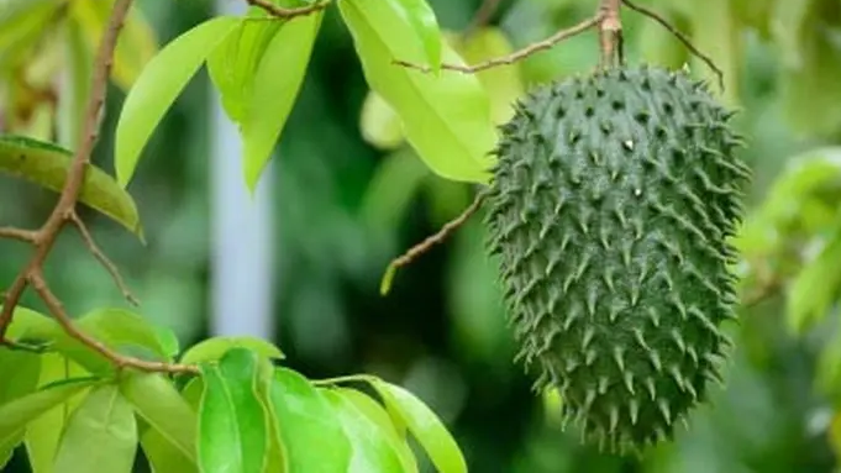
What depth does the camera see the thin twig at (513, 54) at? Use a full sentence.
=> The thin twig at (513, 54) appears at a camera distance of 136.0 cm.
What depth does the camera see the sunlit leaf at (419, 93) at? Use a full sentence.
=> The sunlit leaf at (419, 93) appears at a camera distance of 142.3 cm.
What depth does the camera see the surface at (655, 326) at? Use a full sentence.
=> The surface at (655, 326) appears at a camera distance of 136.3 cm.
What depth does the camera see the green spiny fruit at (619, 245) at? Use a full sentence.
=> The green spiny fruit at (619, 245) appears at a camera distance of 136.0 cm.
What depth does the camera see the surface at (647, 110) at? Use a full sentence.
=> The surface at (647, 110) appears at a camera distance of 139.2 cm.
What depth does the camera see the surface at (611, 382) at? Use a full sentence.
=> The surface at (611, 382) appears at a camera distance of 137.1 cm.
